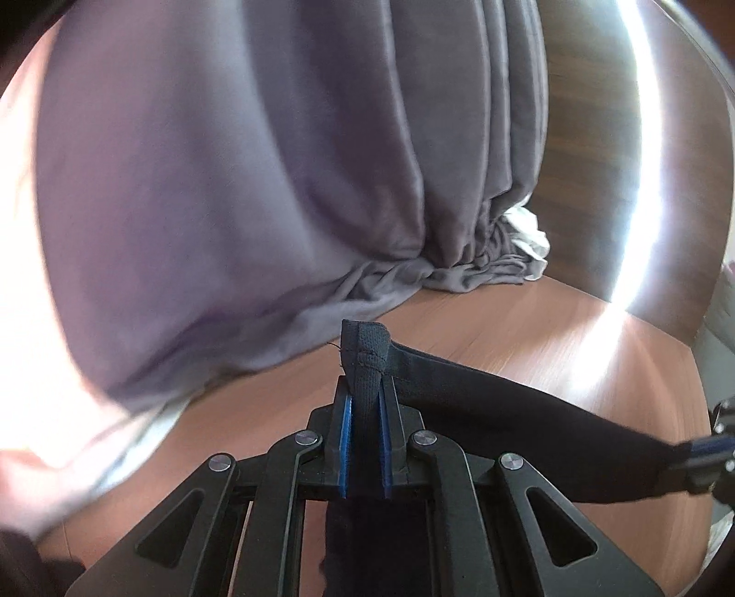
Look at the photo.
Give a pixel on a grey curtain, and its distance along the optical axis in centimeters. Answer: (275, 160), 20.3 cm
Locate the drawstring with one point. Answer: I can't find the drawstring in this picture.
